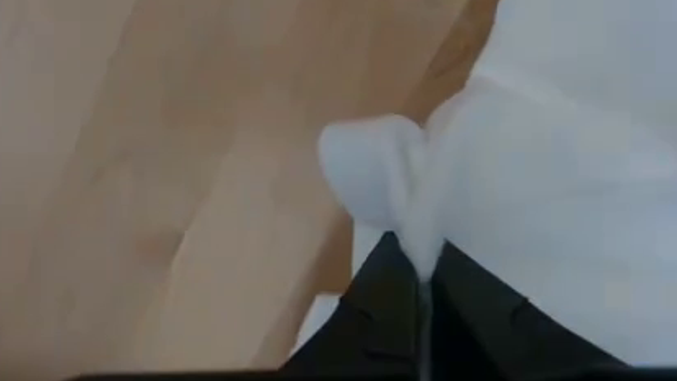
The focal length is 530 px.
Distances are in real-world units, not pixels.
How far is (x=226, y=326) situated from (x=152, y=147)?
2.83 inches

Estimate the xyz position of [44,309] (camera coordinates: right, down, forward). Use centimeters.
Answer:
(-10.6, 4.3, 20.0)

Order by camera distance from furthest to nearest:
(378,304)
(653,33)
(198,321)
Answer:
(198,321), (653,33), (378,304)

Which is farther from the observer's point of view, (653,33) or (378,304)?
(653,33)

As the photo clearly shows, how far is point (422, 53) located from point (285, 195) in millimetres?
66

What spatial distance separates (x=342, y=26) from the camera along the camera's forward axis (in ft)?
0.532

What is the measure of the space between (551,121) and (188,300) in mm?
140

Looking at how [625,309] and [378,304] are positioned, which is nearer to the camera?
[378,304]

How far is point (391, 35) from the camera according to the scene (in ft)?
0.534

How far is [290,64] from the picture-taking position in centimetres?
16.7

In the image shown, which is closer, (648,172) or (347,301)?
(347,301)

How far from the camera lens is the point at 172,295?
0.198 m

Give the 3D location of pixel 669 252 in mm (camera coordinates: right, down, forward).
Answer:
(112, 21, 172)

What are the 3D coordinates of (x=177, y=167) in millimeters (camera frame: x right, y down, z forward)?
(-53, -8, 180)

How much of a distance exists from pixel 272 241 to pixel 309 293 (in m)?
0.025

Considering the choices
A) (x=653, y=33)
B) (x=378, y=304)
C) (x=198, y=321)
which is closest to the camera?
(x=378, y=304)

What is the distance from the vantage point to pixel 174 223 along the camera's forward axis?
187 mm

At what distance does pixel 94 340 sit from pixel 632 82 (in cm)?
20.8

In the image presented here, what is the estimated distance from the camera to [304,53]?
165mm

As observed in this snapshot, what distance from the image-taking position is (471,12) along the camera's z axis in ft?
0.524

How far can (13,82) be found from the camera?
0.170m

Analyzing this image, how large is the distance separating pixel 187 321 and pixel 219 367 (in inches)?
0.91

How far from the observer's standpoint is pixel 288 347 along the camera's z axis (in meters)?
0.206
